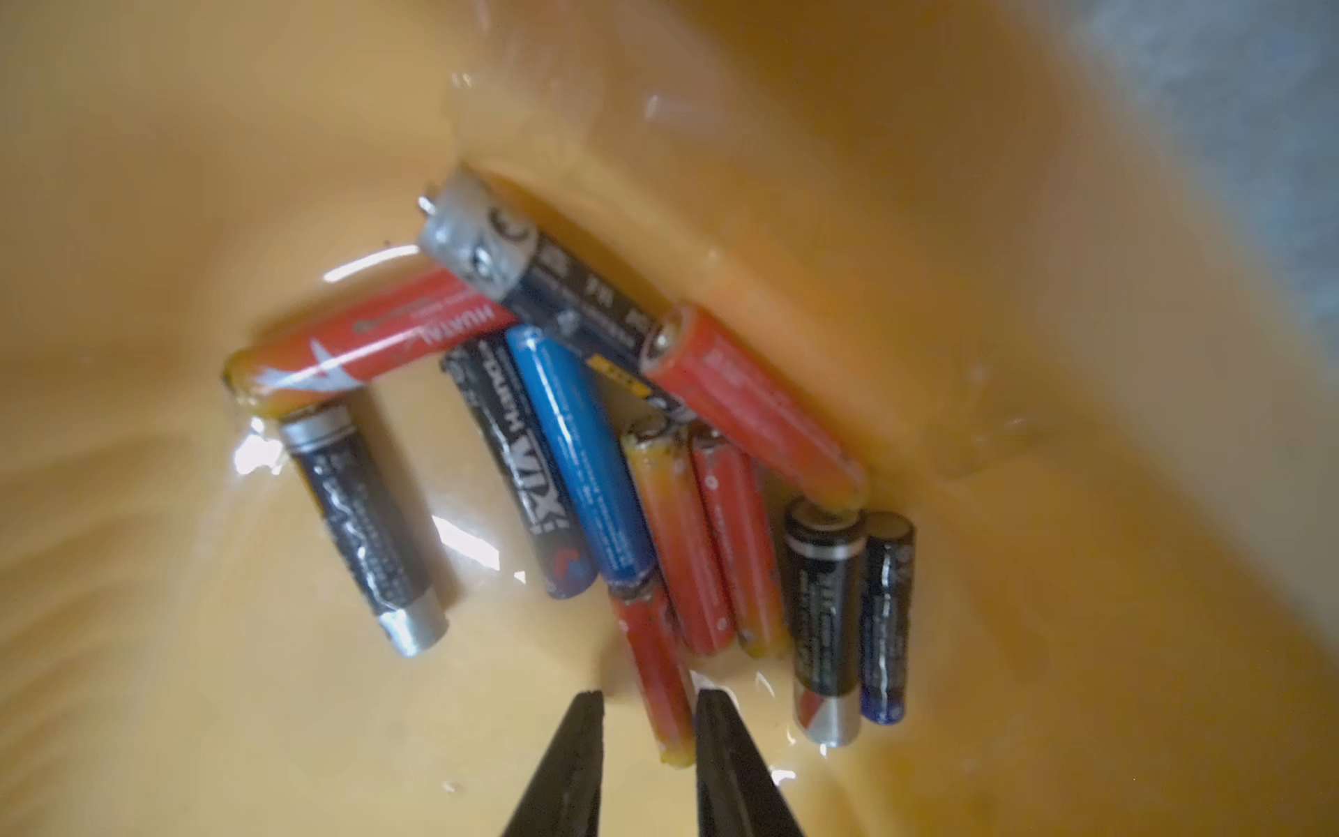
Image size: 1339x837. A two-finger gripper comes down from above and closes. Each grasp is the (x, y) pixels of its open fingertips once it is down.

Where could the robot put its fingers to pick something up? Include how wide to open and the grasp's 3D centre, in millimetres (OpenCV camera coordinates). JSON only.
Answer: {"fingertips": [[527, 621], [790, 304]], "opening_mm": 73, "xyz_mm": [0, 6, 84]}

